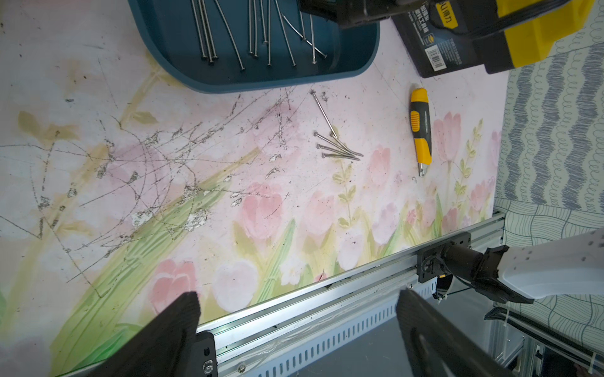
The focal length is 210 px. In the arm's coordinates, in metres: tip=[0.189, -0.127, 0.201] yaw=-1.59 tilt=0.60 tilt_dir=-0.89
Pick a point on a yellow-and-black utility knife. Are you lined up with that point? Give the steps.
Yellow-and-black utility knife: at (418, 109)
Going straight down, the gripper lands at: (227, 213)
Error right in the picture ≈ 0.324 m
Error up in the picture ≈ 0.145 m
Picture right, in the arm's axes = (cos(yaw), sin(yaw)) = (cos(-1.59), sin(-1.59)) = (-0.019, -1.000)
Picture up, in the arm's axes = (-sin(yaw), cos(yaw)) = (1.000, -0.019)
Move = error right × picture right + error up × picture up = 0.324 × (-0.019, -1.000) + 0.145 × (1.000, -0.019) = (0.139, -0.327) m
New position = tip + move = (0.189, -0.127) + (0.139, -0.327) = (0.328, -0.454) m
Distance to move = √(0.139² + (-0.327)²) = 0.355 m
Lined up (within 0.02 m)? 0.355 ≥ 0.02, so no
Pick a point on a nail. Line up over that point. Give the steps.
Nail: at (242, 63)
Going straight down, the gripper lands at: (227, 213)
Error right in the picture ≈ 0.020 m
Error up in the picture ≈ 0.165 m
Picture right, in the arm's axes = (cos(yaw), sin(yaw)) = (cos(-1.59), sin(-1.59)) = (-0.019, -1.000)
Picture up, in the arm's axes = (-sin(yaw), cos(yaw)) = (1.000, -0.019)
Move = error right × picture right + error up × picture up = 0.020 × (-0.019, -1.000) + 0.165 × (1.000, -0.019) = (0.165, -0.023) m
New position = tip + move = (0.189, -0.127) + (0.165, -0.023) = (0.354, -0.150) m
Distance to move = √(0.165² + (-0.023)²) = 0.167 m
Lined up to begin with (within 0.02 m)? 0.167 ≥ 0.02, so no
